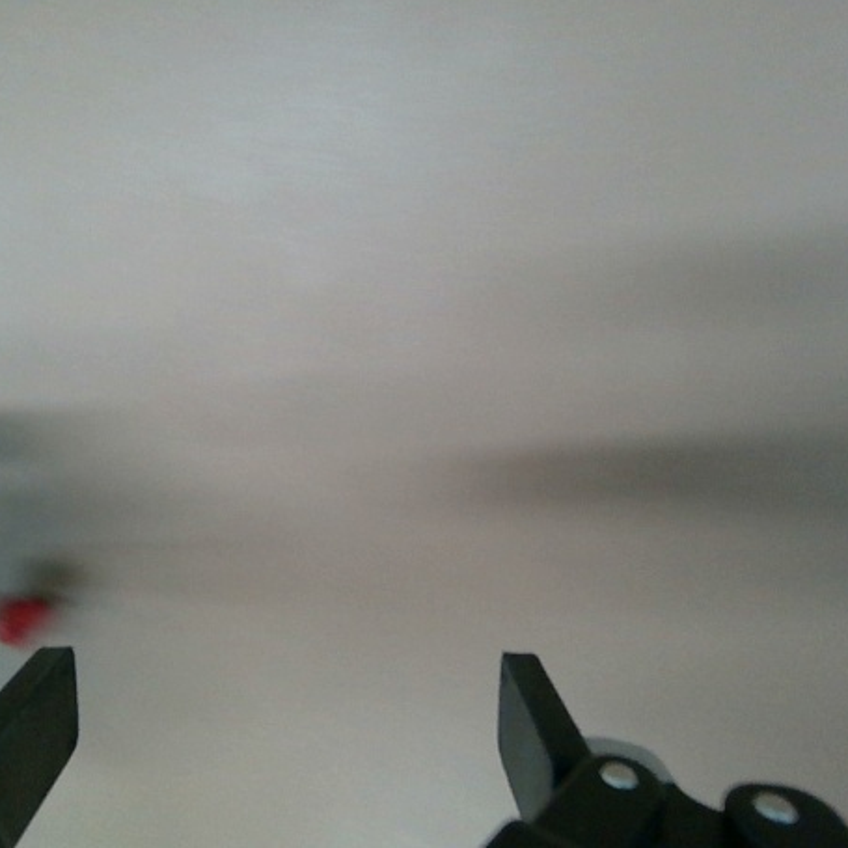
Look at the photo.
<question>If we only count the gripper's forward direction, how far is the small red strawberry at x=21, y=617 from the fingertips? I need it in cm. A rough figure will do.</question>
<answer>26 centimeters.</answer>
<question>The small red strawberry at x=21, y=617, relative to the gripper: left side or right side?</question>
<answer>Easy: left.</answer>
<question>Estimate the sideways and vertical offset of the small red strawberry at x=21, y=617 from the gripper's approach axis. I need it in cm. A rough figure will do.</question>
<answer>Move the gripper 18 centimeters left and 10 centimeters down.</answer>
